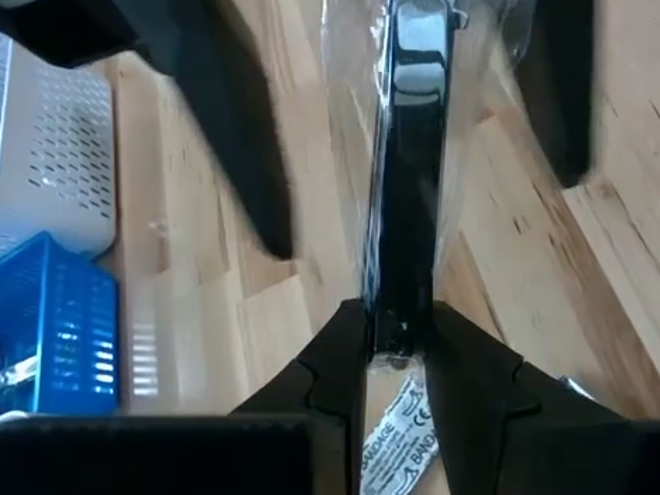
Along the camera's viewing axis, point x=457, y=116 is 7.8 cm out.
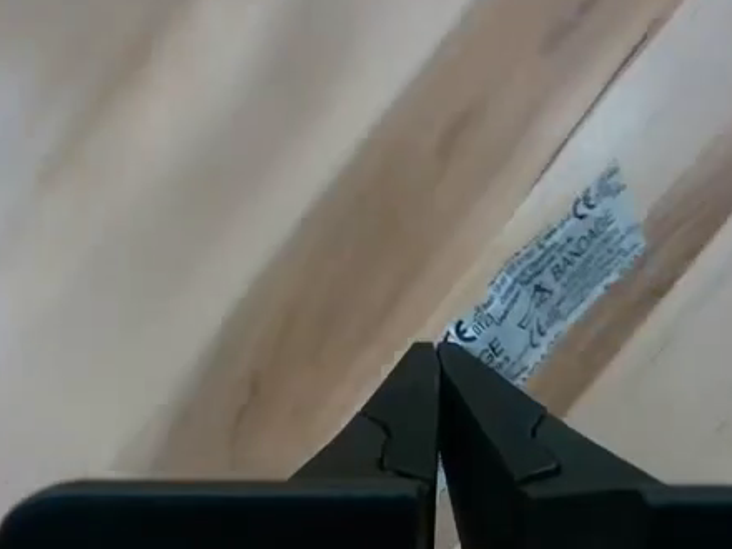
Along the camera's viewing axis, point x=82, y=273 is 15.3 cm out.
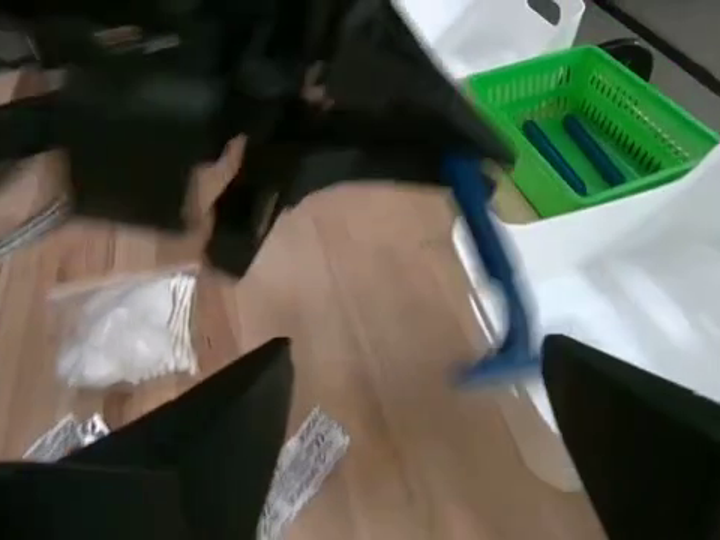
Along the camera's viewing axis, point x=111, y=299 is 31.5 cm out.
